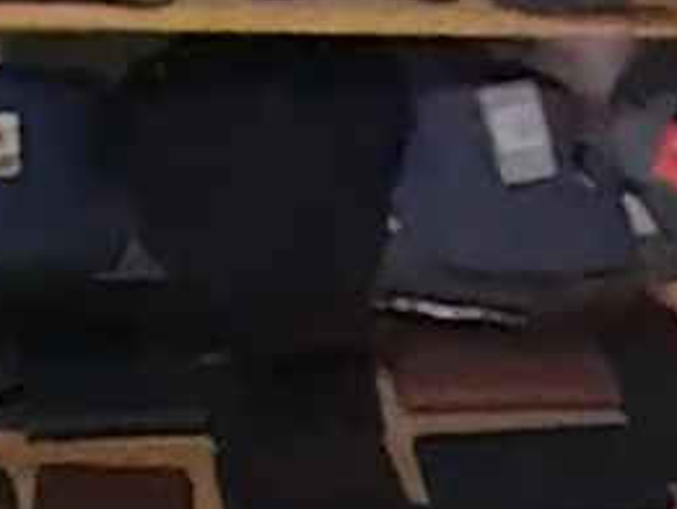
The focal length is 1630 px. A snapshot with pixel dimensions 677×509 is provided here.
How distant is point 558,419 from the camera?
136.6 centimetres

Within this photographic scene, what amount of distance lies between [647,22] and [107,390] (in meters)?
0.561

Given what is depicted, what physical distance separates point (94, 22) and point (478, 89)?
30.7cm

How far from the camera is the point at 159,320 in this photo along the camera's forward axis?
4.542ft

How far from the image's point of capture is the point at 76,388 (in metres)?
1.361

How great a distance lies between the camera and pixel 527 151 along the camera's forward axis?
117.5 cm

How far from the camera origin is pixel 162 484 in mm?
1230

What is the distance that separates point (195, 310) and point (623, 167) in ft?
1.300

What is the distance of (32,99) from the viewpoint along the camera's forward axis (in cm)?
108.7

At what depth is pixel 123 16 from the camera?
3.254ft

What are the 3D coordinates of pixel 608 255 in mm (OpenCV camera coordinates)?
(198, 0, 1219)

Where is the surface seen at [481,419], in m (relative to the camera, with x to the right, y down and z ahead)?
(0.116, 0.134, 1.363)

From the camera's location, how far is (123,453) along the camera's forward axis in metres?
1.258

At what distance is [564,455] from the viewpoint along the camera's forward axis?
1.338 meters

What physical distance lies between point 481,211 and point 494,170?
40 millimetres

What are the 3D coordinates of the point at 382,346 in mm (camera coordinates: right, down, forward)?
(38, 80, 1434)
